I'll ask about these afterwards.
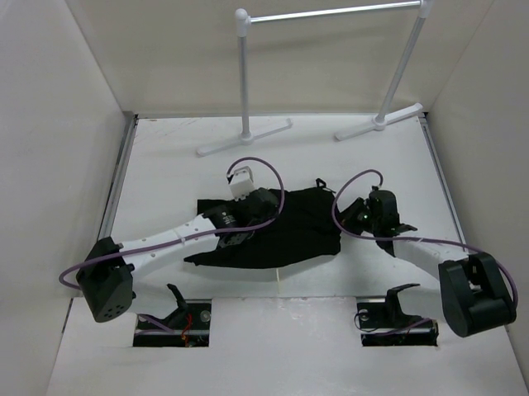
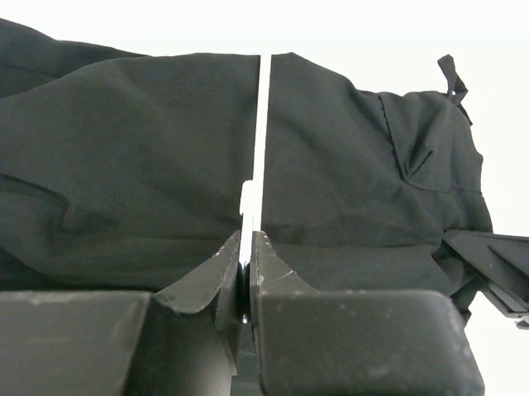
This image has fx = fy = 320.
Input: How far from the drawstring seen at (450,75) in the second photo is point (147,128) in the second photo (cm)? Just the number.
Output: 29.7
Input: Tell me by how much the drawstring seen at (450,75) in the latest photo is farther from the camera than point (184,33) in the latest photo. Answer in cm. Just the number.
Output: 7.8
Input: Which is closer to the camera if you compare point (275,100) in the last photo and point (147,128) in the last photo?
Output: point (147,128) in the last photo
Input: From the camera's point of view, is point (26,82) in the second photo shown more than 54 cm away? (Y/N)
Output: N.
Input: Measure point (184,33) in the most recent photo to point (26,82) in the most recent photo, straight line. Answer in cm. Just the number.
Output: 11.5
